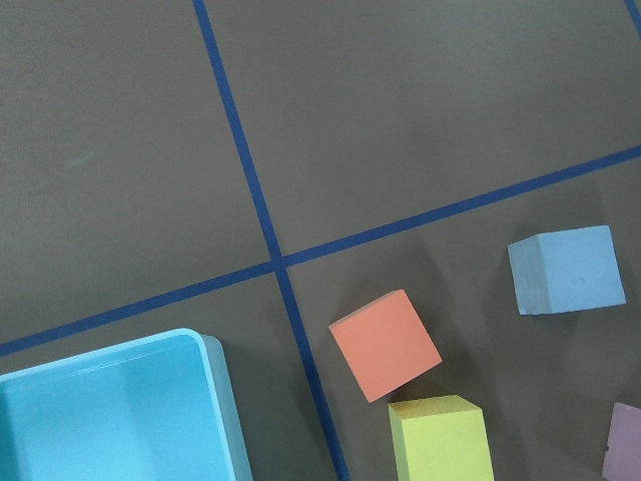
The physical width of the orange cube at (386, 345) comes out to 2.4 inches.
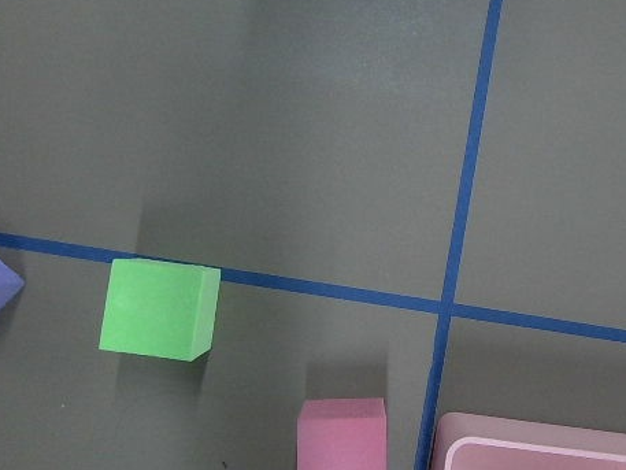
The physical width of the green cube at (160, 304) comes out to 2.8 inches.
